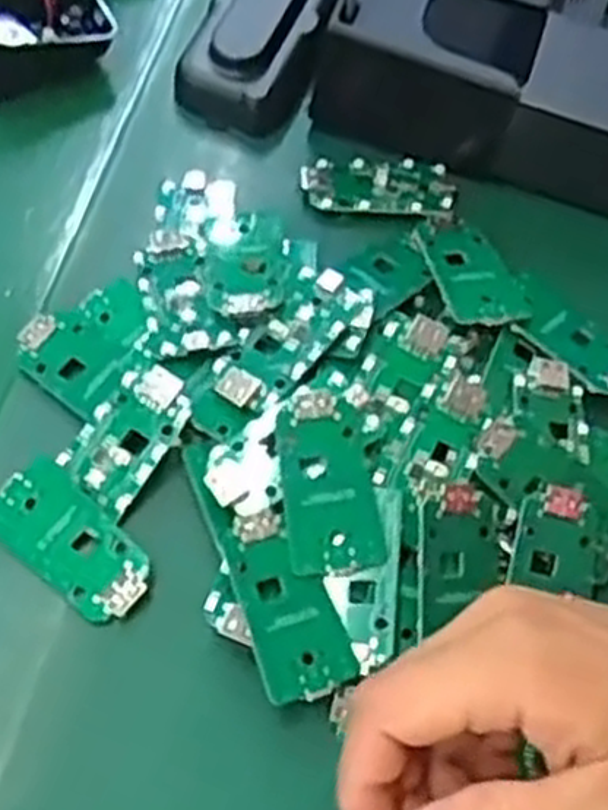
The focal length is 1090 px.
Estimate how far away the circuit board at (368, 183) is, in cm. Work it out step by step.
Edges: (299, 184), (457, 190)
True span ~ 6.7 cm
Span in the image = sqrt((457 - 299)**2 + (190 - 184)**2) = 158 px
Distance from the camera = focal length * true span / span in the image = 1090 * 6.7 / 158 = 46.2 cm
